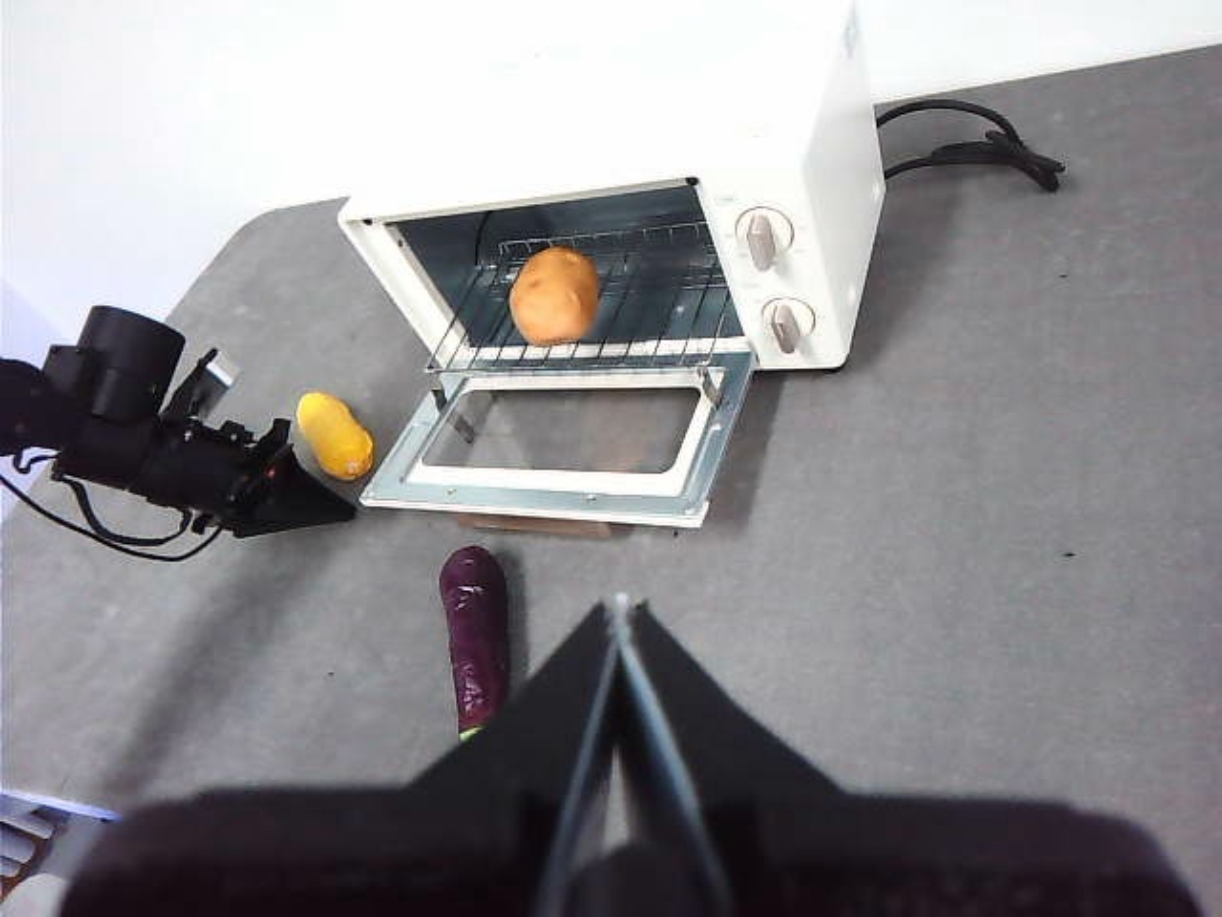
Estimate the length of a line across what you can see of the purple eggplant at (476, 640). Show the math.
Real span ≈ 4.3 cm
Edges: (450, 644), (511, 636)
Span in pixels = √((511 - 450)² + (644 - 636)²) = 62 px
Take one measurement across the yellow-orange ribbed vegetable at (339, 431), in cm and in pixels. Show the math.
Real span ≈ 5.0 cm
Edges: (311, 453), (356, 418)
Span in pixels = √((356 - 311)² + (453 - 418)²) = 57 px
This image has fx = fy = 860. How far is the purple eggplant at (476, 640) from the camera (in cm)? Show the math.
Depth = focal length · real span / span in pixels = 860 · 4.3 / 62 = 59.6 cm
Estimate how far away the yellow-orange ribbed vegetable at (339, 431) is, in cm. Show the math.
Depth = focal length · real span / span in pixels = 860 · 5.0 / 57 = 75.4 cm
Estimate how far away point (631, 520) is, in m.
0.58
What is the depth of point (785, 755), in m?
0.09
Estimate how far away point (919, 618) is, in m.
0.52
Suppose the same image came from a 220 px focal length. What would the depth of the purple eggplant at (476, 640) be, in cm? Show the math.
Depth = focal length · real span / span in pixels = 220 · 4.3 / 62 = 15.3 cm
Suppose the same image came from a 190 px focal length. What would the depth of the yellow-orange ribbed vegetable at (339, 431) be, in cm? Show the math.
Depth = focal length · real span / span in pixels = 190 · 5.0 / 57 = 16.7 cm
